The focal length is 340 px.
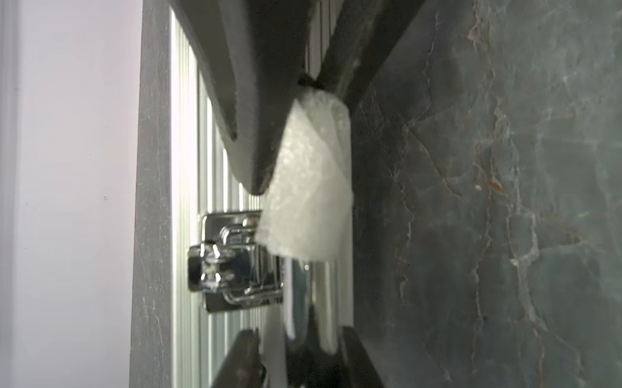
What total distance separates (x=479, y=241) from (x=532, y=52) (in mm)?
84

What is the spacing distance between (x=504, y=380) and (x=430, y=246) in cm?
6.2

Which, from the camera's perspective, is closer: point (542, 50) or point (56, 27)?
point (542, 50)

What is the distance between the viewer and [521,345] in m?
0.167

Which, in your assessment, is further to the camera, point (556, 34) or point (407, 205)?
point (407, 205)

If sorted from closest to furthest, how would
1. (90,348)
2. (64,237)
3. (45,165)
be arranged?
(45,165)
(64,237)
(90,348)

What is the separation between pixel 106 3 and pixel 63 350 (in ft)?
1.758

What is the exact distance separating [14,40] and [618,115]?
0.653 metres

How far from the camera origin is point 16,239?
1.630 ft

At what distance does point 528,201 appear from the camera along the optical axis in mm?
158

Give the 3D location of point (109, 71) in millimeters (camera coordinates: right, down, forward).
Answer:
(-335, -191, 530)

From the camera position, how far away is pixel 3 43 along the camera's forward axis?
0.441 m

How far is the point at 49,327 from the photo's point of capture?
0.546m

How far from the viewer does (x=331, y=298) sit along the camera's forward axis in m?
0.086

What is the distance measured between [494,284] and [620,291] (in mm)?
44

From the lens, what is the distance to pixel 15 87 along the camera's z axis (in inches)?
18.08

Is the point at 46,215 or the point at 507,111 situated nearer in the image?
the point at 507,111

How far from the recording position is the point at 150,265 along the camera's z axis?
0.517m

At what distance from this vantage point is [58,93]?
19.42 inches

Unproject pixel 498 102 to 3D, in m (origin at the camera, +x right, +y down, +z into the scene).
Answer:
(0.087, -0.041, 0.163)

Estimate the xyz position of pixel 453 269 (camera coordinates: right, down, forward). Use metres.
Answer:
(0.072, 0.035, 0.186)

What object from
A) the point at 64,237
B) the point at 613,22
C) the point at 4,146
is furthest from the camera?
the point at 64,237

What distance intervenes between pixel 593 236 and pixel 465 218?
0.048 meters
